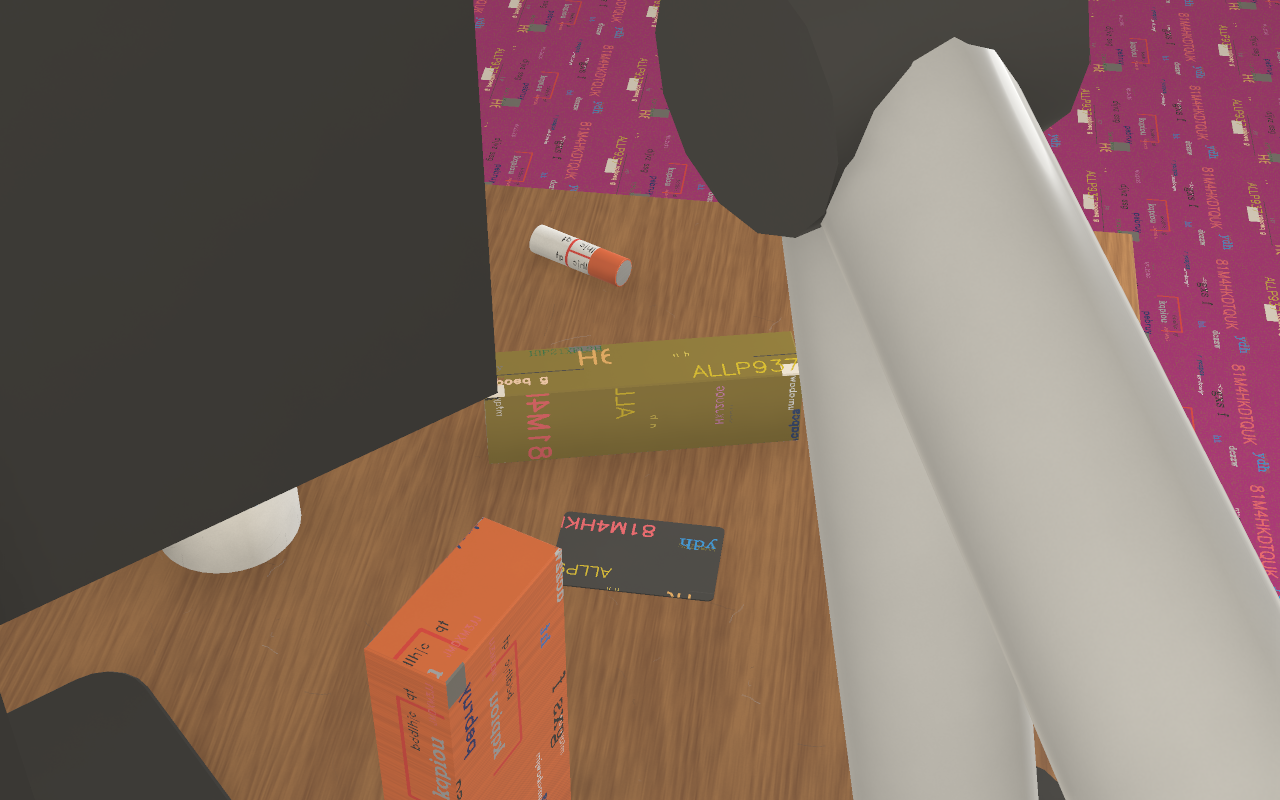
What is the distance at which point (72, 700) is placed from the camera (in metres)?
0.925

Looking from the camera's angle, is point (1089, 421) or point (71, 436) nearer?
point (1089, 421)

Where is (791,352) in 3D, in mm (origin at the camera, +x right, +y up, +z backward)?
(83, 26, -1063)

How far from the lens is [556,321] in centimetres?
116.3

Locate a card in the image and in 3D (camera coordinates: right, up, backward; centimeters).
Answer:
[640, 556], at (0.0, -8.1, -101.1)

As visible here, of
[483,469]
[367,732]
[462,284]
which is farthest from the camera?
[483,469]

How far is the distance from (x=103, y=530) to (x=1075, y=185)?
84.44 inches

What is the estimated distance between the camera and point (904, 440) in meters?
0.568

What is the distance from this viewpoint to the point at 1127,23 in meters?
3.072

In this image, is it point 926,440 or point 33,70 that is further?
point 33,70

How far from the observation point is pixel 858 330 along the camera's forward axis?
1.819 feet

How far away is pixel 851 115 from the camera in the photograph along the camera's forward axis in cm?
49.7

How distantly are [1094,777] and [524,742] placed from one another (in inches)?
15.81

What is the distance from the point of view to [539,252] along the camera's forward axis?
120.5 cm

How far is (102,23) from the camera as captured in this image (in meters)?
0.658

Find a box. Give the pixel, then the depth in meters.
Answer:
(644, 397), 1.047 meters

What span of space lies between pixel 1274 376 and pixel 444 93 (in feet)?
6.083

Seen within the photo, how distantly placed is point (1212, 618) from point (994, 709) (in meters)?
0.199

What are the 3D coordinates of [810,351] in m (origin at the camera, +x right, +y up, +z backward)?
(0.050, 0.014, -0.573)
